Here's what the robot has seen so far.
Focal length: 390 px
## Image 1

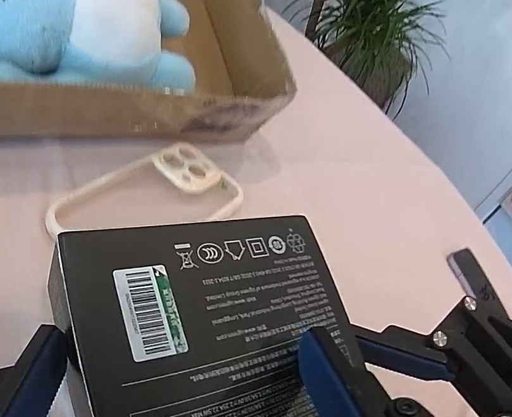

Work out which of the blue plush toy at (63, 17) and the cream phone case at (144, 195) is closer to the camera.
It's the blue plush toy.

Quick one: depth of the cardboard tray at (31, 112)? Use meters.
Somewhere near 0.189 m.

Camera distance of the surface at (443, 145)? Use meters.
The camera is 1.569 m from the surface at (443, 145).

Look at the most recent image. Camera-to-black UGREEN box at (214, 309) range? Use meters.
Estimated at 0.121 m.

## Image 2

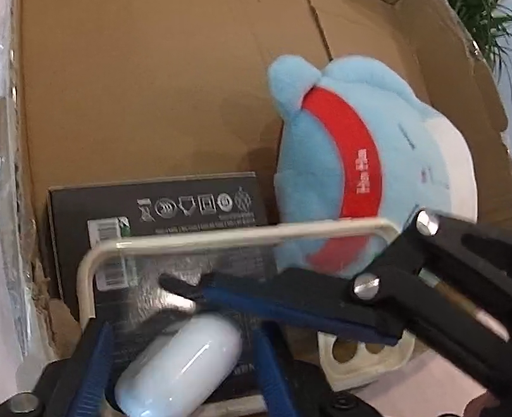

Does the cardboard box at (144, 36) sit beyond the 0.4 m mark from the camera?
nope

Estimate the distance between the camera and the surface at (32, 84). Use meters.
0.160 m from the camera.

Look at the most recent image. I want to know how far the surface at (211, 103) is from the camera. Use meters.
It's 0.215 m away.

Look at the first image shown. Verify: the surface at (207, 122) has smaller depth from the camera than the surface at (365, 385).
nope

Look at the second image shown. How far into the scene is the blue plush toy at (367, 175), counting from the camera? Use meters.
The blue plush toy at (367, 175) sits about 0.170 m away.

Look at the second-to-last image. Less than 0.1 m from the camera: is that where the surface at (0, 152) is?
nope

